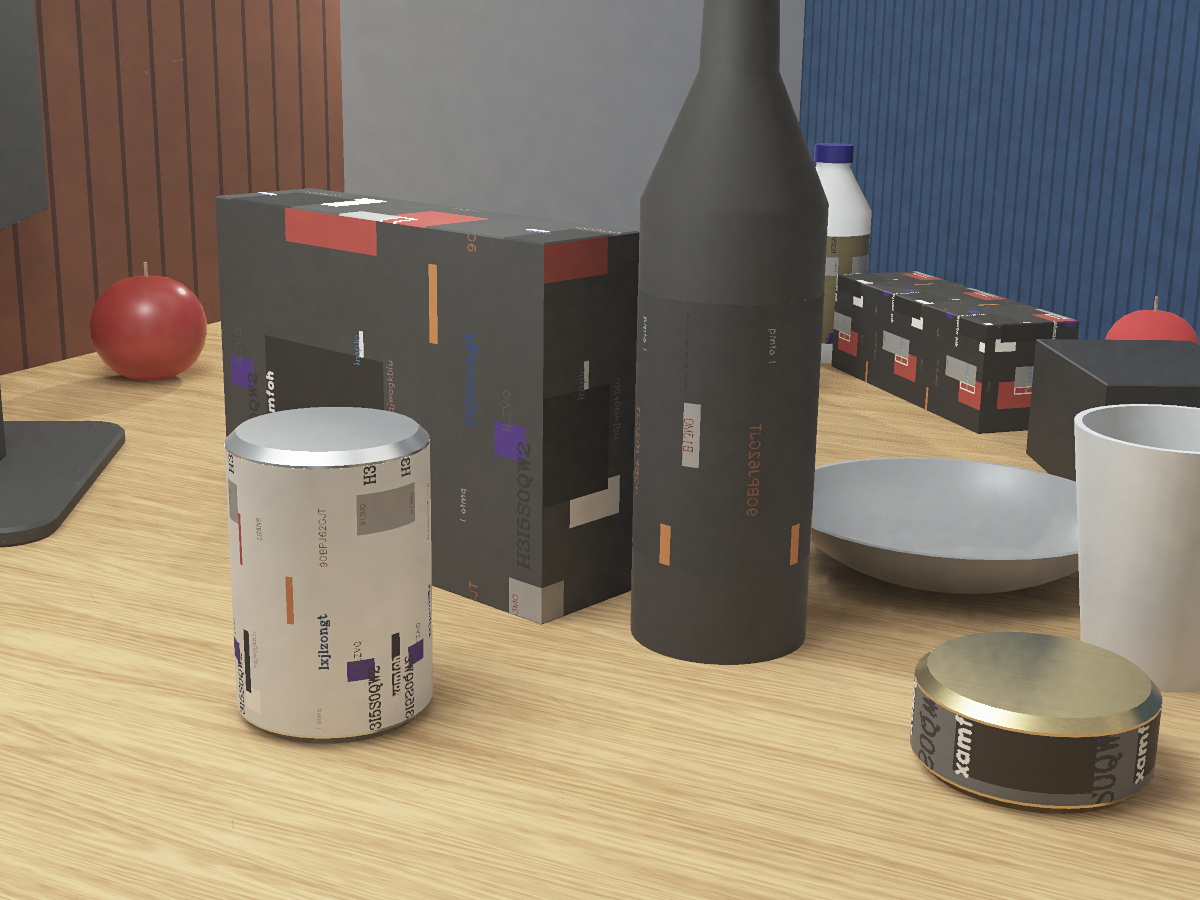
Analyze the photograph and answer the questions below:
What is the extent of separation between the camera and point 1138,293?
3693 millimetres

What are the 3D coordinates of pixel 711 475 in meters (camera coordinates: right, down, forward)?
(0.044, 0.010, 0.635)

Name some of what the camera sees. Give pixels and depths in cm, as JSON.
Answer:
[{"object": "box", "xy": [460, 363], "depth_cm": 69.8}]

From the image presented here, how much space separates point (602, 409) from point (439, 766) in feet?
0.643

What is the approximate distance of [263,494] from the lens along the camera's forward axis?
0.554 m

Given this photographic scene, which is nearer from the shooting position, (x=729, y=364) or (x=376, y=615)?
(x=376, y=615)

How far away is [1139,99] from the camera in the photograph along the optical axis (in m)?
3.623

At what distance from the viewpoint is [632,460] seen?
72.0 centimetres

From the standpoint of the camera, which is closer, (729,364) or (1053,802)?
(1053,802)

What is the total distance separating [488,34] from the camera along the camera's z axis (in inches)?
160.64

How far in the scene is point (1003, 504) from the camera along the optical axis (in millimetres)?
826

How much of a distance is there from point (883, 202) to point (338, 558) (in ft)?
13.136

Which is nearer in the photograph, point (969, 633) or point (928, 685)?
point (928, 685)

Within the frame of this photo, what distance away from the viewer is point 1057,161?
3.850 m

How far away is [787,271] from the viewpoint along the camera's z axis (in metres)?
0.618

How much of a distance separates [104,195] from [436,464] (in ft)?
2.030

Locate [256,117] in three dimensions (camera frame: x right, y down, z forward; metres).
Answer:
(-0.296, -0.287, 1.372)

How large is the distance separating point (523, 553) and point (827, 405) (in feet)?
1.500
